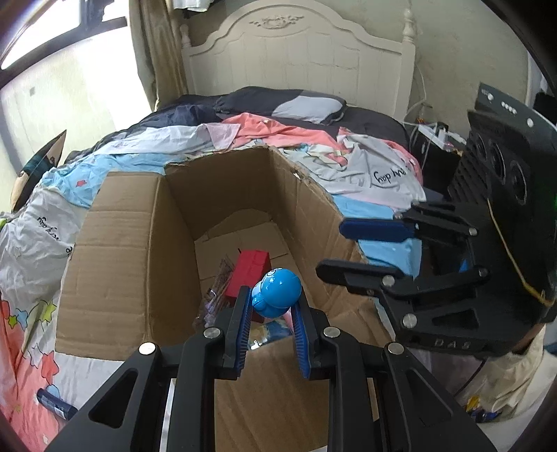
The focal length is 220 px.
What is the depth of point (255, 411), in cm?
9.5
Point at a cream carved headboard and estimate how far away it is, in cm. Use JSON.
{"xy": [331, 66], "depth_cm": 81.5}
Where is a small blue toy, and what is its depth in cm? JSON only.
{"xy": [277, 292], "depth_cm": 9.6}
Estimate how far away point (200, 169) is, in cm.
28.2
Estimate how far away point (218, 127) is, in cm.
65.5
